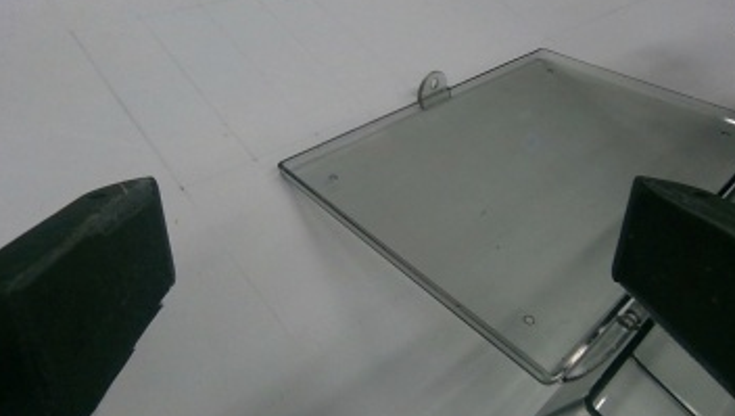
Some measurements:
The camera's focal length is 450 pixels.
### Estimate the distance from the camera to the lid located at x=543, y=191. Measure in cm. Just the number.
20.5

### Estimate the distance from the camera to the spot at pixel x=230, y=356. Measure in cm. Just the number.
13.5

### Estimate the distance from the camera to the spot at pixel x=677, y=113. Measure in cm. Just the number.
26.9

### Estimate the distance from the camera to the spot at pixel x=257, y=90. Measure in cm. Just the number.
20.4

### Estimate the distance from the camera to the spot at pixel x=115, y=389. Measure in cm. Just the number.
12.3

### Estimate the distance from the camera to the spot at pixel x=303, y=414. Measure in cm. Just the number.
13.0

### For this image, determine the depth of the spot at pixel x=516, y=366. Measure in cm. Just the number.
15.3

